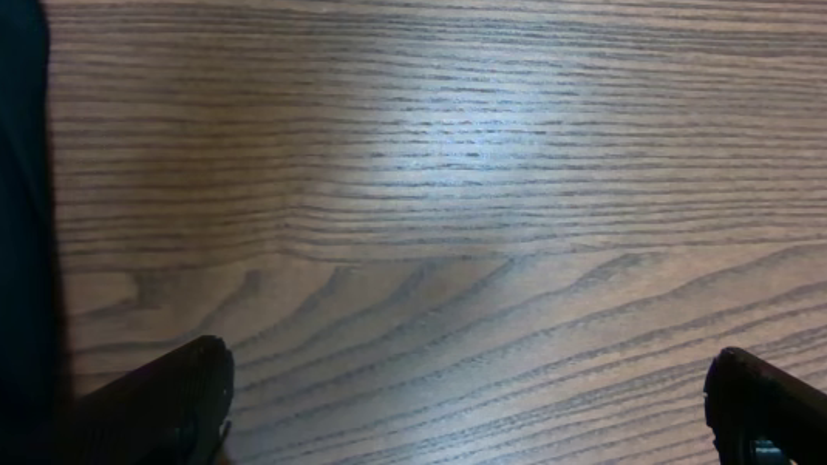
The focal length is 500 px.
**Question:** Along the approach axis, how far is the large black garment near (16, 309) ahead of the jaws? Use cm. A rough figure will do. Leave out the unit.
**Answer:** 5

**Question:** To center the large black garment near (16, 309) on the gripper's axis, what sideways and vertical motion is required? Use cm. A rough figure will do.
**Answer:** 14 to the left, then 3 down

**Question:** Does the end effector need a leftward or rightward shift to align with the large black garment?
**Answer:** left

